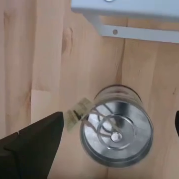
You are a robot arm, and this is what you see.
Question: How much farther forward along the gripper's pointing direction is the candle tin at (116, 131) than the fingertips? Report lengths in cm. A rough figure will do.
Answer: 5 centimetres

Question: The candle tin at (116, 131): does the gripper go up or down in its camera picture to point straight at it?
Answer: Down

